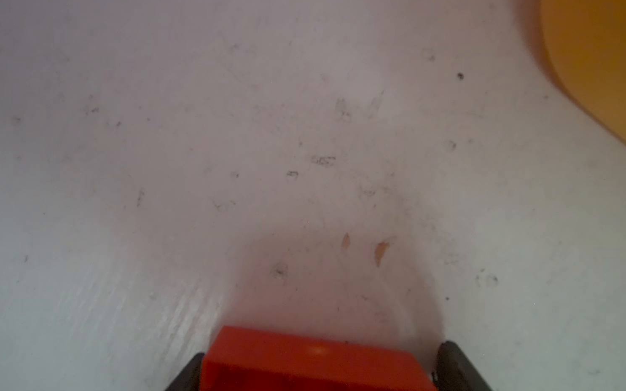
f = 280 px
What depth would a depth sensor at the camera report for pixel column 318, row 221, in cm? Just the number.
9.6
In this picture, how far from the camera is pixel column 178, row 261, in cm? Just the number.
9.4
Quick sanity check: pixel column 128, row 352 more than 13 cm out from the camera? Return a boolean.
false
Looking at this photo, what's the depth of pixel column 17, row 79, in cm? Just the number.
9.1
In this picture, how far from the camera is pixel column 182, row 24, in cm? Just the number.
9.3
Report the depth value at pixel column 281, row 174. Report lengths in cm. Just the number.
9.5
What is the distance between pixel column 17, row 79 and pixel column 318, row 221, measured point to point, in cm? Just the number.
10.9
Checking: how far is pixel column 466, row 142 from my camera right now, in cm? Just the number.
9.6
